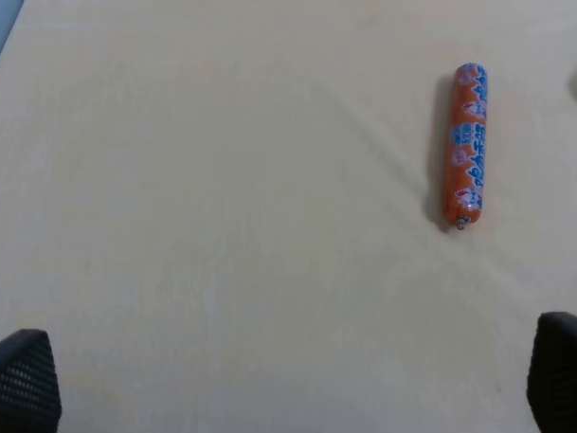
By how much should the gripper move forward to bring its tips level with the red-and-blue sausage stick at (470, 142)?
324mm.
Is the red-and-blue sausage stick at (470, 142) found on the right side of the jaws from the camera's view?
Yes.
